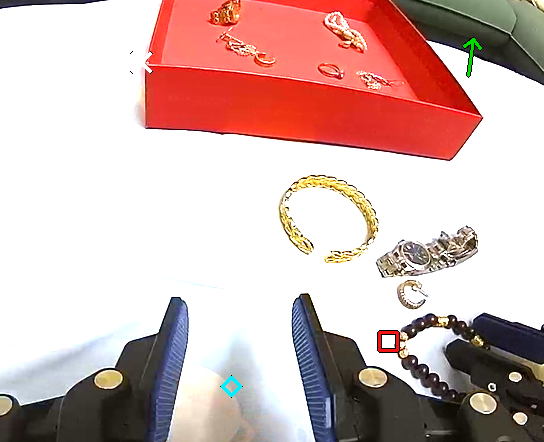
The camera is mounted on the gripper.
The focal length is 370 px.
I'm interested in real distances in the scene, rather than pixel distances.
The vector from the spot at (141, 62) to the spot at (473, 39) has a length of one hundred fifteen centimetres.
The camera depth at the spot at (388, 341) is eighteen centimetres.
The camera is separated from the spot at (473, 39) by ninety-eight centimetres.
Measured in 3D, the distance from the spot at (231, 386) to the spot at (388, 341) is eight centimetres.
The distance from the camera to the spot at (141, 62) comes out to twenty-six centimetres.
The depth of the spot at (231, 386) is fifteen centimetres.
